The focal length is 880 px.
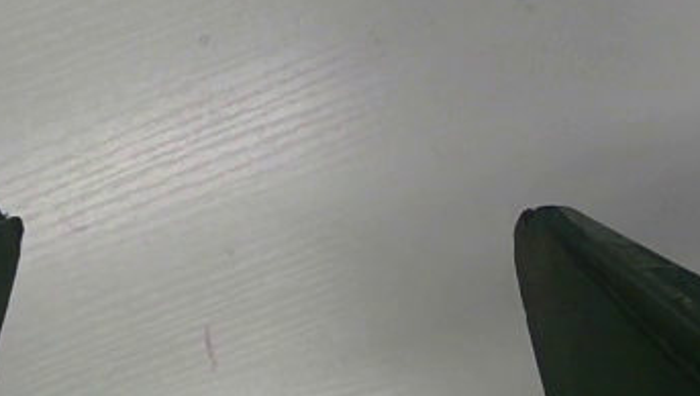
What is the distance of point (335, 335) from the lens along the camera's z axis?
0.328 metres

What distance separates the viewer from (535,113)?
31.8 cm

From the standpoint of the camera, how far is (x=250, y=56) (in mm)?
325

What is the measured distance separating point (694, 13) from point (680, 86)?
26 mm

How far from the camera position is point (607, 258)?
4.46 inches

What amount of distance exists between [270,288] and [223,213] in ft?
0.107

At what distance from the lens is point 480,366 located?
0.324m

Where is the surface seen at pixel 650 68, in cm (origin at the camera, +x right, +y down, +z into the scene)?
(10.5, -4.6, 31.4)

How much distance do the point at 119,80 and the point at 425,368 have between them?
0.510 feet

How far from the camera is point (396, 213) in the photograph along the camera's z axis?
324mm

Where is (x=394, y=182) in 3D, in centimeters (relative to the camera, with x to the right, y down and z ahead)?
(1.6, -0.6, 32.3)

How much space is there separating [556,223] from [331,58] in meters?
0.201

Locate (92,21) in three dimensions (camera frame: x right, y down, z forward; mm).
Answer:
(-100, -68, 329)

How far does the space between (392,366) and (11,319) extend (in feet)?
0.482

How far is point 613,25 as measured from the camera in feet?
1.033

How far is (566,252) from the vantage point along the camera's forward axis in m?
0.126

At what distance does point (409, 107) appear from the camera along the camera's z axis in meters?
0.322

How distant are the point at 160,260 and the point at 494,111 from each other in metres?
0.135
